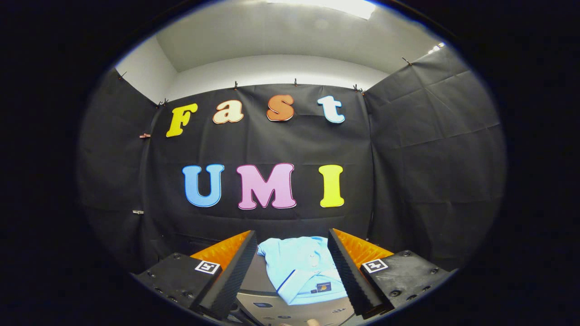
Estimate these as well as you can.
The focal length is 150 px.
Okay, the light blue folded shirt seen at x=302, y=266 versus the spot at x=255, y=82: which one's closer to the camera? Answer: light blue folded shirt seen at x=302, y=266
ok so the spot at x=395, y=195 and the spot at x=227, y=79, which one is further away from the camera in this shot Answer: spot at x=227, y=79
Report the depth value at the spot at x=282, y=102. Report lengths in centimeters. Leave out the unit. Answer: 99.6
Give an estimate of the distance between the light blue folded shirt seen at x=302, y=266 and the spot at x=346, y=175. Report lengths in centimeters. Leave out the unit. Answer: 73.2
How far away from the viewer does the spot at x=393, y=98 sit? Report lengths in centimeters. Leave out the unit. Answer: 74.2
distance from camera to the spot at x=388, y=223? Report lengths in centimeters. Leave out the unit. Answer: 74.4
